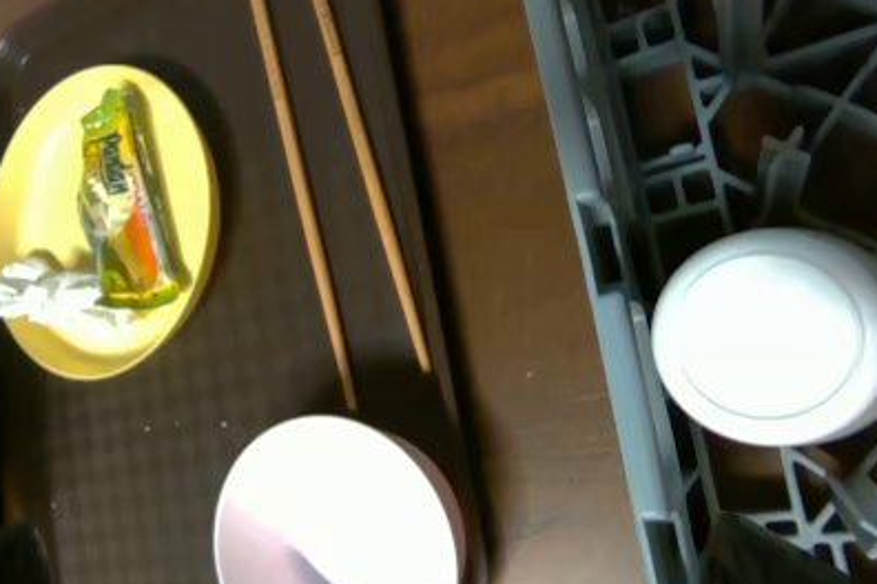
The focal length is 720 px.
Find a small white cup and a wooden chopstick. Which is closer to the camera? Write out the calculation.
Small white cup: pixel (782, 317), depth ≈ 19.3 cm
Wooden chopstick: pixel (390, 233), depth ≈ 34.5 cm
Comparison: 19.3 < 34.5
Answer: small white cup
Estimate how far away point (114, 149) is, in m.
0.422
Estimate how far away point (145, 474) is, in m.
0.417
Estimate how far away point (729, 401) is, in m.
0.198
